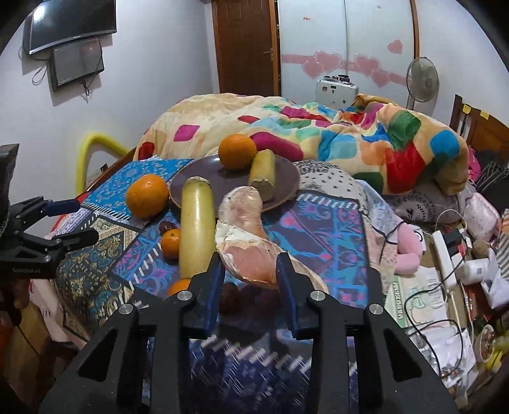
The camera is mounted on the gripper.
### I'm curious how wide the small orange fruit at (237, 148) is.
63 millimetres

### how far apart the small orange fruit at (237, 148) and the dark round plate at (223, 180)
56 millimetres

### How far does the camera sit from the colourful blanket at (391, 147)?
473 millimetres

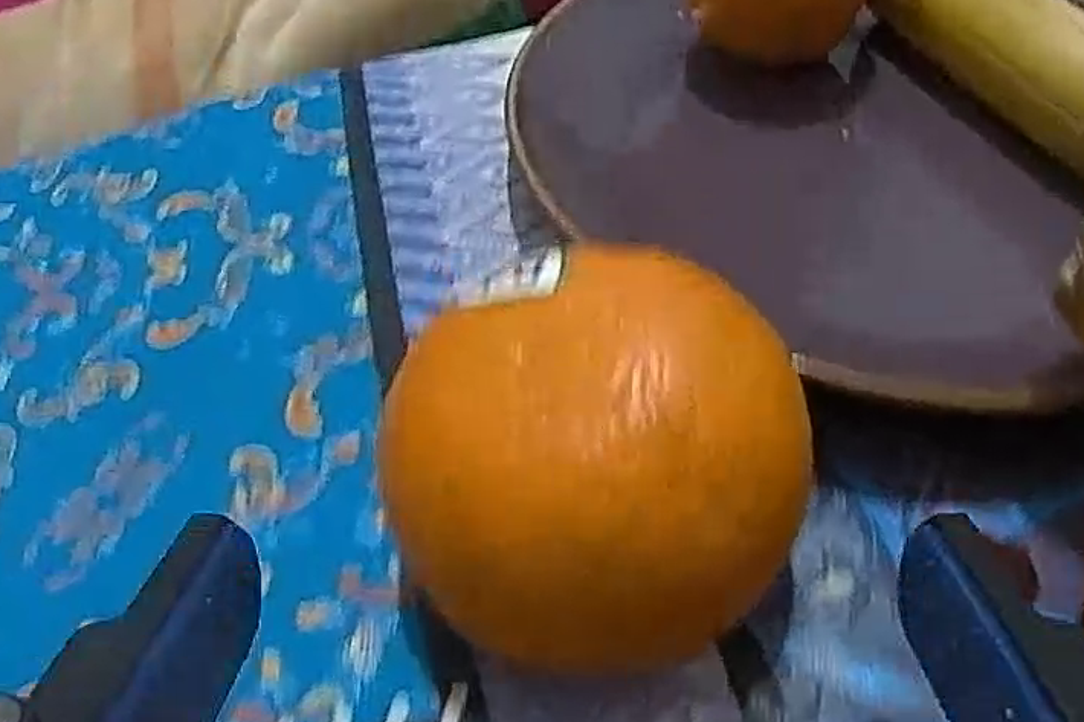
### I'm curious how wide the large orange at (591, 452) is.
62 millimetres

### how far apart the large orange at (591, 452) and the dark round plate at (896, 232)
121 millimetres

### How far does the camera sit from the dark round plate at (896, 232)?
210 millimetres

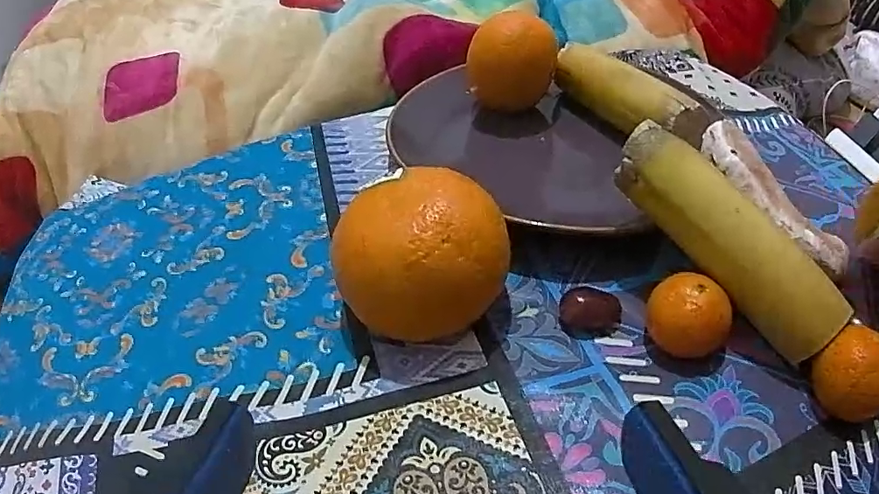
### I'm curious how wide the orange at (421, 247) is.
64 millimetres

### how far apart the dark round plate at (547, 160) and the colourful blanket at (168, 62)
441 millimetres

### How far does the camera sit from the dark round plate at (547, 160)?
281 millimetres

